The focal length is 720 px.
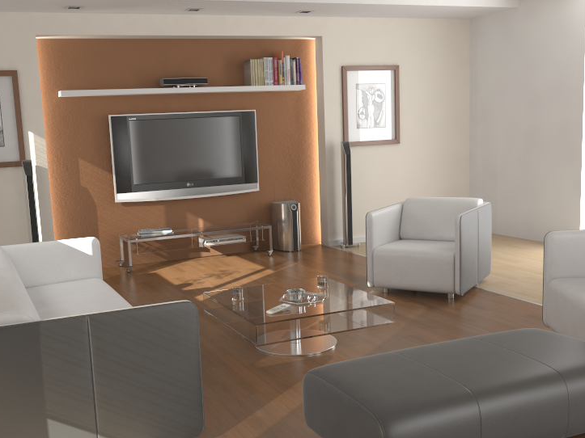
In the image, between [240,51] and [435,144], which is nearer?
[240,51]

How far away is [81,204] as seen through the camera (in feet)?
23.5

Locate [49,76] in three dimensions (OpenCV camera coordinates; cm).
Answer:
(-237, -139, 692)

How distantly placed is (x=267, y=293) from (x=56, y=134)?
137 inches

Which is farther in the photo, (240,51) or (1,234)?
(240,51)

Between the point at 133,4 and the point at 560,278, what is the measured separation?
4.33 metres

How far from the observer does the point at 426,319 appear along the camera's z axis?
5.00m

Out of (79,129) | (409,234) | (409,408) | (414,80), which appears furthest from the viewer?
(414,80)

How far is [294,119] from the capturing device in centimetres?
810

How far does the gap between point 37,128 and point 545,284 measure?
470cm

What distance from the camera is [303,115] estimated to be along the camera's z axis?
8.15 metres

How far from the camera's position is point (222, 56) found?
25.2ft

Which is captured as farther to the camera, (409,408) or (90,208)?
(90,208)

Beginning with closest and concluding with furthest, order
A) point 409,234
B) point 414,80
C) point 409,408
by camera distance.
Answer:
point 409,408
point 409,234
point 414,80

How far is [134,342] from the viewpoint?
289 centimetres

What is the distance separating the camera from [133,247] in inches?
293

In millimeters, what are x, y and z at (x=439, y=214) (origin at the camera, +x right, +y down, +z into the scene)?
(1219, -35, 6050)

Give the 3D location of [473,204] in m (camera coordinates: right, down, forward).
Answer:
(1.47, -0.12, 5.96)

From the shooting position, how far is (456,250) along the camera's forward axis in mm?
5391

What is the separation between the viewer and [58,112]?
22.9ft

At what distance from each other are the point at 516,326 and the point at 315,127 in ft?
13.3

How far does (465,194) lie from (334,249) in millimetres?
2024

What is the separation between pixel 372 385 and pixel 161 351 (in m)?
0.87
